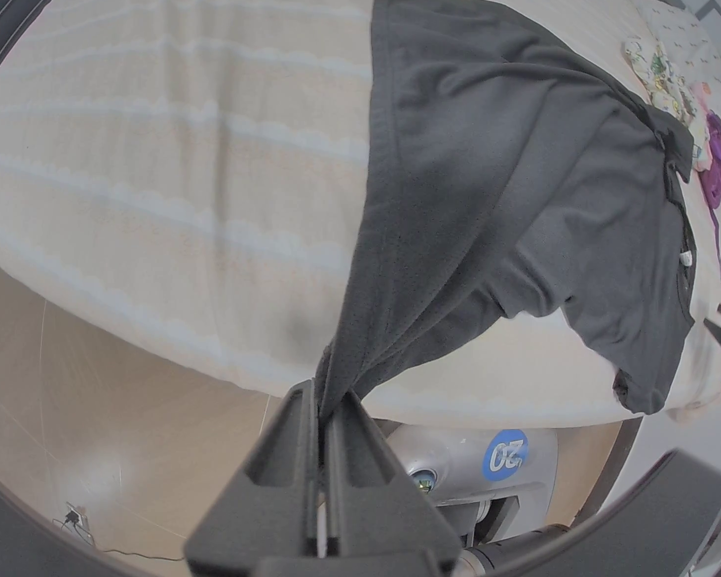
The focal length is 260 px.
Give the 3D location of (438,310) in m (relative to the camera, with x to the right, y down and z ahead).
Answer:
(0.047, 0.013, 0.154)

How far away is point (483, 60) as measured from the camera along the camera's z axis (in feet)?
0.528

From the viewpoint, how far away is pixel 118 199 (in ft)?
0.429

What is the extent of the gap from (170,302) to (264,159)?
0.115 meters

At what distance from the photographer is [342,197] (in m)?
0.156

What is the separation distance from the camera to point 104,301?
13.5 centimetres

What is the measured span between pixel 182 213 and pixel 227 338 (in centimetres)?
8.9

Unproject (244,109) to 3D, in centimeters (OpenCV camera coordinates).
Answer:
(-8.1, -12.9, 14.6)

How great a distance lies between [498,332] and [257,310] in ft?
0.531

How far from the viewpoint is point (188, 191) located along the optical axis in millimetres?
140

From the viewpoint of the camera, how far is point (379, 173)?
0.506 ft

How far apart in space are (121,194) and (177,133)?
64 millimetres

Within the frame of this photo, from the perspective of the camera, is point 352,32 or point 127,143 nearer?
point 127,143

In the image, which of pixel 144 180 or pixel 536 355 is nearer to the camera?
pixel 144 180

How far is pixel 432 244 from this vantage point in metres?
0.153

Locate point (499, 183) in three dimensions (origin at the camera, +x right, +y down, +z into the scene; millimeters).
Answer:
(99, -70, 161)

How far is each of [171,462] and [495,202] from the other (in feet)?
2.701

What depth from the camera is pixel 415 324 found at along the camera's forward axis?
0.150 m

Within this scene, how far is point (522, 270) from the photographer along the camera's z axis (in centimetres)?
16.5

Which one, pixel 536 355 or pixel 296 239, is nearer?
pixel 296 239

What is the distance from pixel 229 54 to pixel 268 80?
5.0cm
